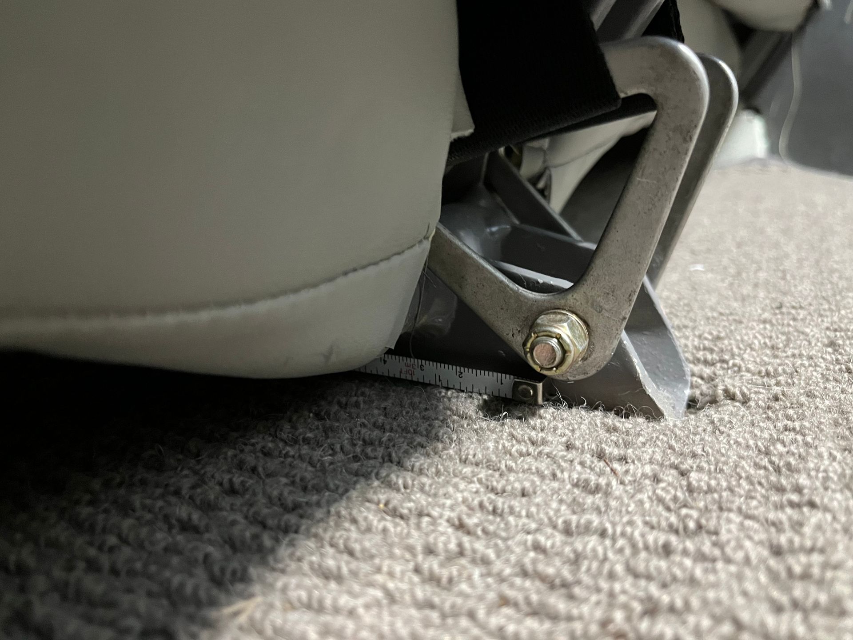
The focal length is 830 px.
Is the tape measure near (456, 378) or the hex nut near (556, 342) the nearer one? the hex nut
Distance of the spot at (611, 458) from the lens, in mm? approx. 339mm
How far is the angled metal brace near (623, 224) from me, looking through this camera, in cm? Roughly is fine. approx. 33cm
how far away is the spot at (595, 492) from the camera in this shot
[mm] approx. 319mm
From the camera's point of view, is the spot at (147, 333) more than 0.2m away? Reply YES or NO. YES
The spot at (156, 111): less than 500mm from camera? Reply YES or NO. YES
